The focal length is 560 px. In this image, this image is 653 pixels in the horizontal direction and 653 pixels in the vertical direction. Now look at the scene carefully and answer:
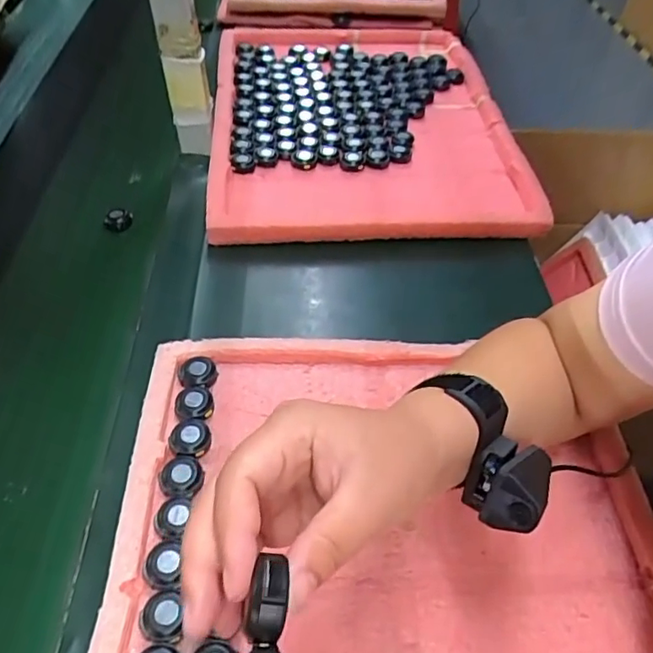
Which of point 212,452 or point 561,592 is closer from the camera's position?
point 561,592

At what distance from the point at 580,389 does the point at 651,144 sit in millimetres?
833

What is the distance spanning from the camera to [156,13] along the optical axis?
0.588 m

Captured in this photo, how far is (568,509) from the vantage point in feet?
1.360

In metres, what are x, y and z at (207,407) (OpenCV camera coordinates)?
(-0.095, 0.065, 0.447)

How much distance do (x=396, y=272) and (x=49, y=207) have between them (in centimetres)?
45.4

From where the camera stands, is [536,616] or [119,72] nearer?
[536,616]

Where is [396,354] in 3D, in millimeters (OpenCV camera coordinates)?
(62, 25, 494)

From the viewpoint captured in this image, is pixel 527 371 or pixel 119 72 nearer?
pixel 527 371

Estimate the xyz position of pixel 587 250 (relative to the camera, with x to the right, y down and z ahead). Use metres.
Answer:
(0.511, -0.148, 1.102)

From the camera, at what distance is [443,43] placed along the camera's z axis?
37.81 inches

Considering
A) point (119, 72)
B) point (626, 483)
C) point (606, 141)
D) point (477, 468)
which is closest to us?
point (477, 468)

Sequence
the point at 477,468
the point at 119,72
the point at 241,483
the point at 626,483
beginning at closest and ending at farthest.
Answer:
the point at 241,483 < the point at 477,468 < the point at 626,483 < the point at 119,72

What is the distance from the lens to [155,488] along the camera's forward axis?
0.399 m

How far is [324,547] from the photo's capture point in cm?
21.1

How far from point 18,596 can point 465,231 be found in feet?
1.785

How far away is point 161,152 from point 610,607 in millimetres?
648

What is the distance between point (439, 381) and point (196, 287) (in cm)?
31.5

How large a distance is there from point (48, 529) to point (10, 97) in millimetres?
712

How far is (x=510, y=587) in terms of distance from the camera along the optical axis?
14.85 inches

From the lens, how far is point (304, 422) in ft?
0.780

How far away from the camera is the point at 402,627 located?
0.357 m

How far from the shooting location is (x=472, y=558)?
0.387 m
